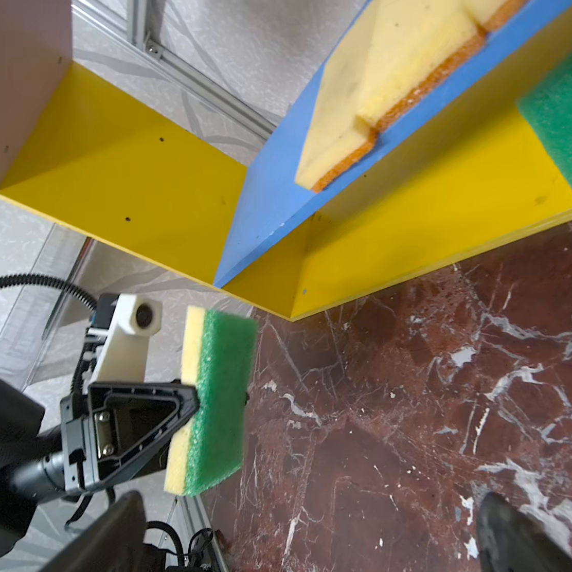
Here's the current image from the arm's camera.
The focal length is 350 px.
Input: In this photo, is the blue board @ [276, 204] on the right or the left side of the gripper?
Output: left
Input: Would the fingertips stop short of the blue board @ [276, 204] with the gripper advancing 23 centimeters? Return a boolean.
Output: True
